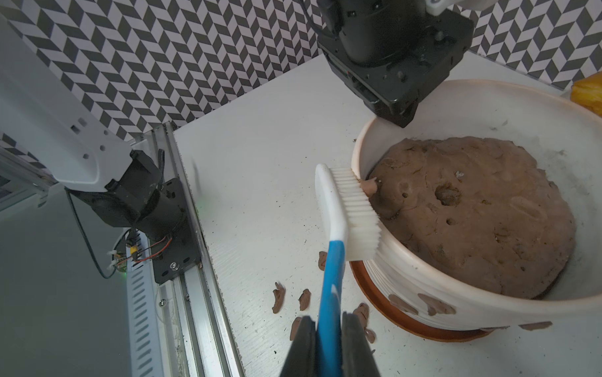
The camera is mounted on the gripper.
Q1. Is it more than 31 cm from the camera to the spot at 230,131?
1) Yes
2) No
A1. 1

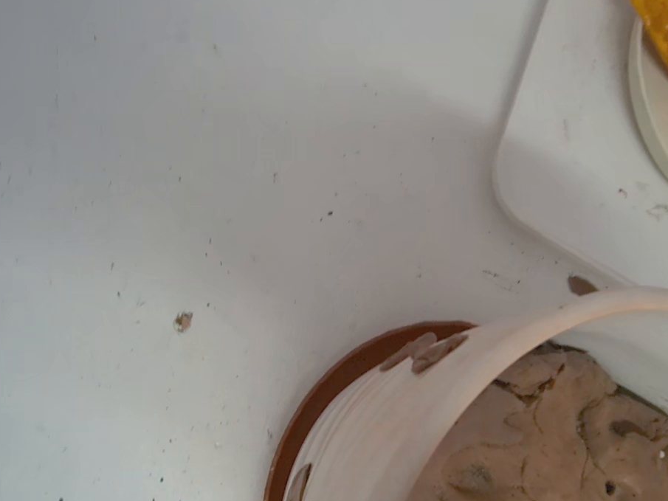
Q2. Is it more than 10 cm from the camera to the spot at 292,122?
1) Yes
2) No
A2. 1

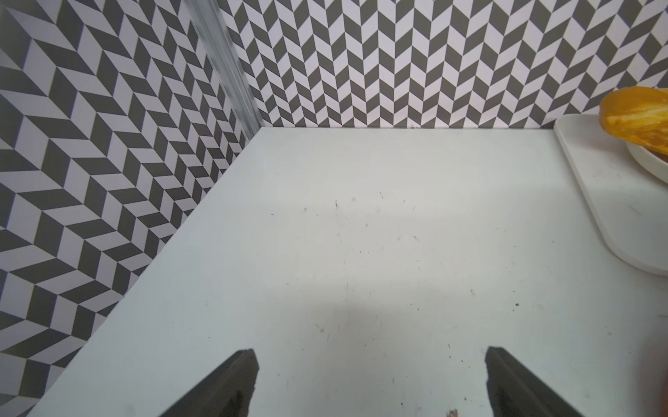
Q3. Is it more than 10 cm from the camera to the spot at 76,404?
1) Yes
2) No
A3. 1

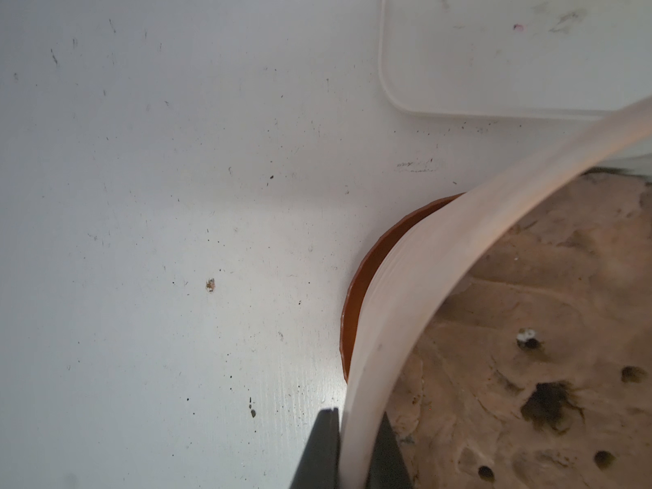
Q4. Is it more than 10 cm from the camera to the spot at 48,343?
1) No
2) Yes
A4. 2

